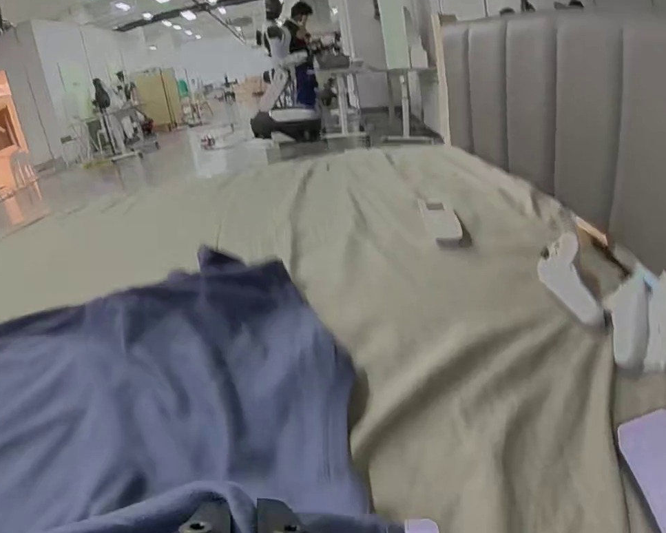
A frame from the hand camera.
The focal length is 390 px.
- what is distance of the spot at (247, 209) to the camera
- Approximately 71.0cm.
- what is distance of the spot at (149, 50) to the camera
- Approximately 607.3cm.
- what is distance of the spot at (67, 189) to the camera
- Approximately 399.7cm.
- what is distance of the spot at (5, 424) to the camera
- Approximately 25.8cm.
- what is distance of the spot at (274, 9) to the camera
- Approximately 348.1cm.
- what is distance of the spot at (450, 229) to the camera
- Approximately 54.4cm.
